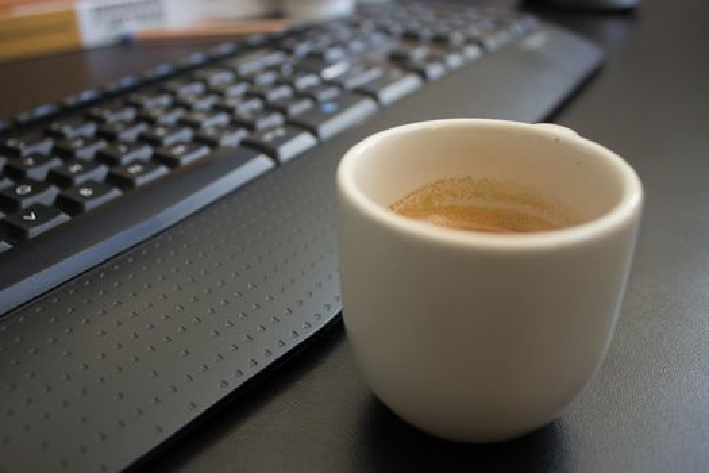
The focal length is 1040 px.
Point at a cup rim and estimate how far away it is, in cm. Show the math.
Location: (482, 238)
Endpoints: (336, 181), (642, 200)
Apparent size = √((642 - 336)² + (200 - 181)²) = 307 px
Real size ≈ 6.4 cm
Depth = focal length × real size / apparent size = 1040 × 6.4 / 307 = 21.7 cm
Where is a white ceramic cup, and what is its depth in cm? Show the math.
Location: (484, 287)
Endpoints: (443, 435), (521, 125)
Apparent size = √((521 - 443)² + (435 - 125)²) = 320 px
Real size ≈ 7.0 cm
Depth = focal length × real size / apparent size = 1040 × 7.0 / 320 = 22.8 cm
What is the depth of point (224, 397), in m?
0.25
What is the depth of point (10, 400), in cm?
24.2
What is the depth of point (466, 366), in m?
0.23
